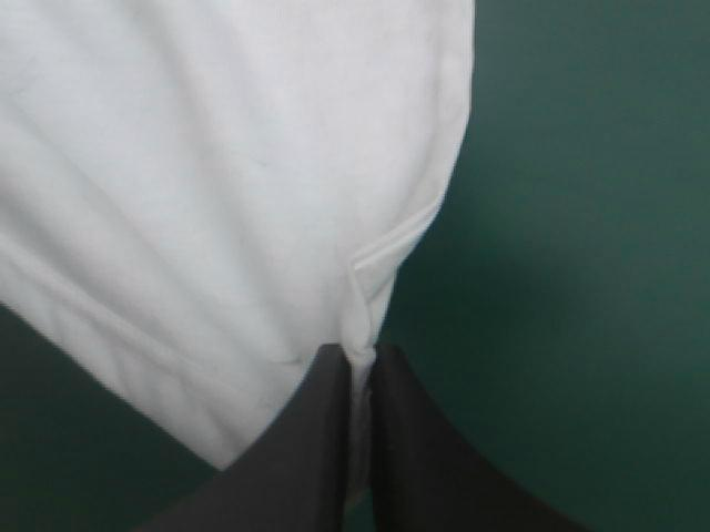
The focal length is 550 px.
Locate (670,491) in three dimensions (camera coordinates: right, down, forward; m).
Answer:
(0.099, 0.079, 0.173)

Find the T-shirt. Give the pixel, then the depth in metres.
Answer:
[221, 166], 0.170 metres

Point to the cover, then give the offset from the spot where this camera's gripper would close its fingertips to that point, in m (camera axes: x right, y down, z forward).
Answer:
(255, 200), offset (-0.031, -0.044, 0.045)

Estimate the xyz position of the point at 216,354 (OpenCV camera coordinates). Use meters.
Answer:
(-0.043, 0.036, 0.174)

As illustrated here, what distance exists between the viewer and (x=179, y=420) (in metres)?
0.18

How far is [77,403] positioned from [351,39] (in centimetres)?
16.0

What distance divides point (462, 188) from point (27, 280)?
0.484 ft

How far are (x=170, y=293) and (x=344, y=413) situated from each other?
9.8 centimetres

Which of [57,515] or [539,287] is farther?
[57,515]

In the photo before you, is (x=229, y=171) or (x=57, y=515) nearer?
(x=229, y=171)

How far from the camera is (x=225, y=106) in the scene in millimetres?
168

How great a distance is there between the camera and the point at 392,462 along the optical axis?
0.256ft

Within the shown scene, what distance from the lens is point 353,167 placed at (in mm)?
164

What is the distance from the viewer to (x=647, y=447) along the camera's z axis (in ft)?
0.56

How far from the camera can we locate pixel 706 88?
157 mm

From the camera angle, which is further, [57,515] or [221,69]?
[57,515]

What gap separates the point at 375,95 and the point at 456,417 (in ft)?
0.35

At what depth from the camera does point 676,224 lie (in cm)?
16.3

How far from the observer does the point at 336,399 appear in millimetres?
94
